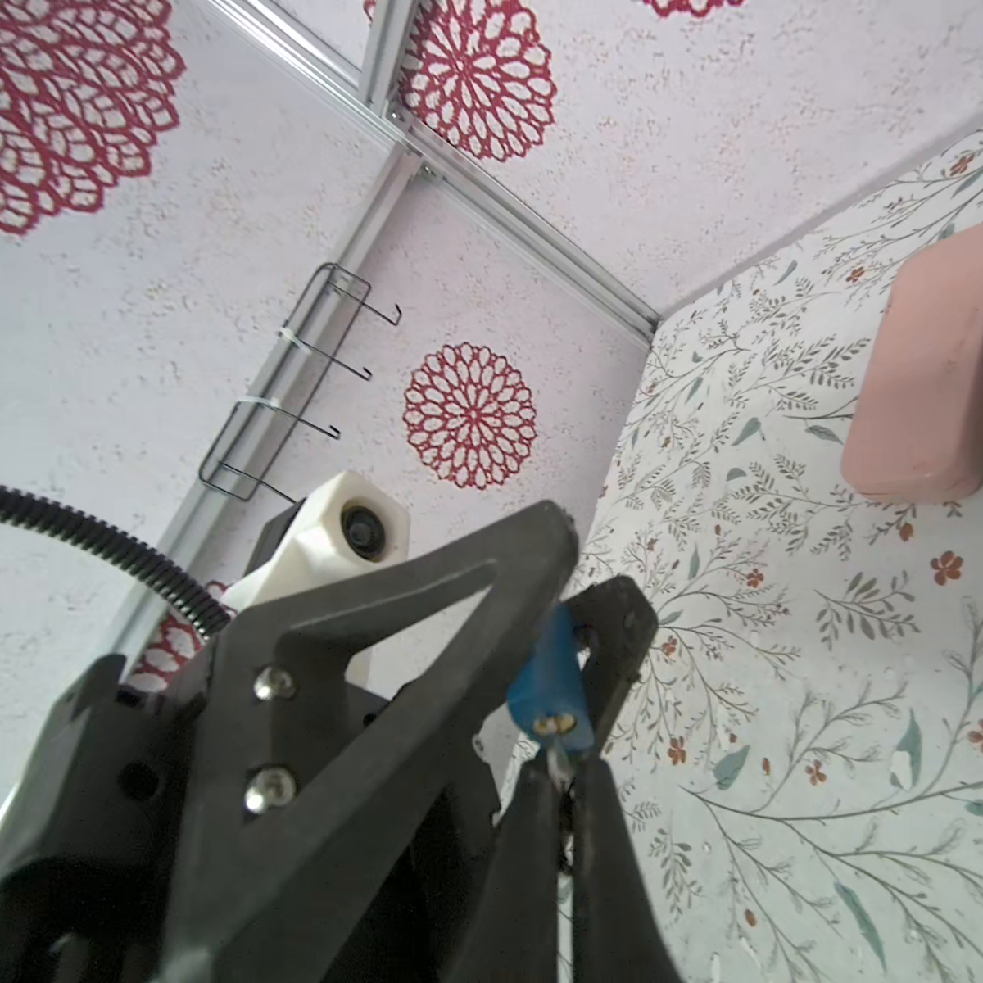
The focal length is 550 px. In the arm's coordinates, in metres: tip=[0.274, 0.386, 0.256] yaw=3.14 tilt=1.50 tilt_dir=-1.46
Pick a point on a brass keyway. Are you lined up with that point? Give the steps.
Brass keyway: at (554, 723)
Spot straight below the gripper: (561, 792)
Error right in the picture ≈ 0.007 m
Error up in the picture ≈ 0.006 m
Picture right, in the arm's axes = (cos(yaw), sin(yaw)) = (cos(3.14), sin(3.14)) = (-1.000, 0.002)
Picture up, in the arm's axes = (-sin(yaw), cos(yaw)) = (-0.002, -1.000)
Move = error right · picture right + error up · picture up = 0.007 · (-1.000, 0.002) + 0.006 · (-0.002, -1.000) = (-0.007, -0.006) m
New position = tip + move = (0.274, 0.386) + (-0.007, -0.006) = (0.267, 0.380) m
Distance to move = √((-0.007)² + (-0.006)²) = 0.009 m
Lined up (within 0.02 m)? 0.009 < 0.02, so yes
